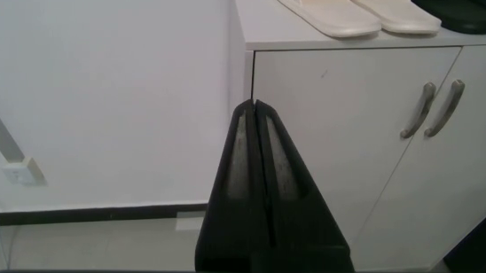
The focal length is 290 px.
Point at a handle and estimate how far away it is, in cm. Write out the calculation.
Pixel: (431, 131)
Opposite edges: (430, 136), (462, 82)
Size in the image = sqrt((462 - 430)^2 + (136 - 82)^2) = 63 px
Actual size ≈ 7.5 cm
Depth = focal length * actual size / size in the image = 290 * 7.5 / 63 = 34.5 cm
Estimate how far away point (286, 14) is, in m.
0.32
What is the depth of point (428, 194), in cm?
44.5
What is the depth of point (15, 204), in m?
0.74
